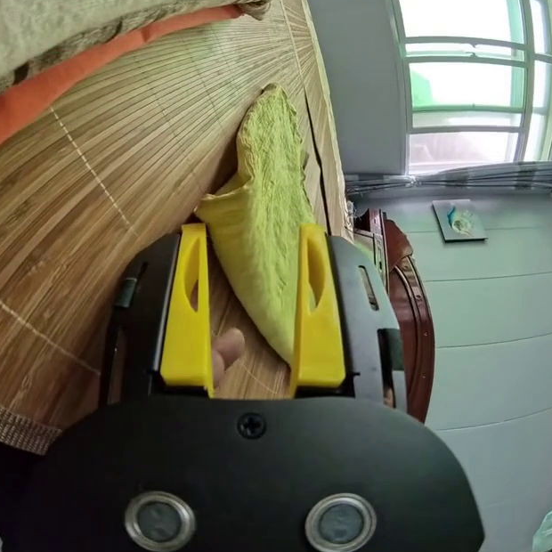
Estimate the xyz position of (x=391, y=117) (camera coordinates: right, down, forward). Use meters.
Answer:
(1.244, -1.560, 2.116)

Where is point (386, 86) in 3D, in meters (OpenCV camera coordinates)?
(1.149, -1.770, 1.872)

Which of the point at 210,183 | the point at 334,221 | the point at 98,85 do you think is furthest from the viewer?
the point at 334,221

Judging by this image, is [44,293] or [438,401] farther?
[438,401]

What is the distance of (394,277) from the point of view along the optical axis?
86.43 inches

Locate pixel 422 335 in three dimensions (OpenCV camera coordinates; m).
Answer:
(1.154, 0.500, 1.816)

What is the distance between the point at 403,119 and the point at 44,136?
9.653 feet

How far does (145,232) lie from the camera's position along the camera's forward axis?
0.472 feet

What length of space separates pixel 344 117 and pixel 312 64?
1.574 m

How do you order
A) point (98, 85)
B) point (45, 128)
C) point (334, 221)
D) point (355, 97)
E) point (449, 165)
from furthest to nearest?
point (449, 165)
point (355, 97)
point (334, 221)
point (98, 85)
point (45, 128)

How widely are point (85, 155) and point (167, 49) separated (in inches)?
4.98

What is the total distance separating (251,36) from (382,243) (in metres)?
2.281

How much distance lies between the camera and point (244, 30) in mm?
256

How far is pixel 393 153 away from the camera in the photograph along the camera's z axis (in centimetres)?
243.7

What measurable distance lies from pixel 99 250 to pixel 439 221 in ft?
10.182

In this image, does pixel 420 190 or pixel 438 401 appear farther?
pixel 420 190

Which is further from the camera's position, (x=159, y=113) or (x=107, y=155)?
(x=159, y=113)

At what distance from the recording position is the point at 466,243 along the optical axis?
7.327 feet

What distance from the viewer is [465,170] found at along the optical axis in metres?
2.303

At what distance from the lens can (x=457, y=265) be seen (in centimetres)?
213.8

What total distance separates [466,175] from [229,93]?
3.253 metres

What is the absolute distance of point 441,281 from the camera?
211.0cm

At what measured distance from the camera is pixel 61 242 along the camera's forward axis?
0.090 metres
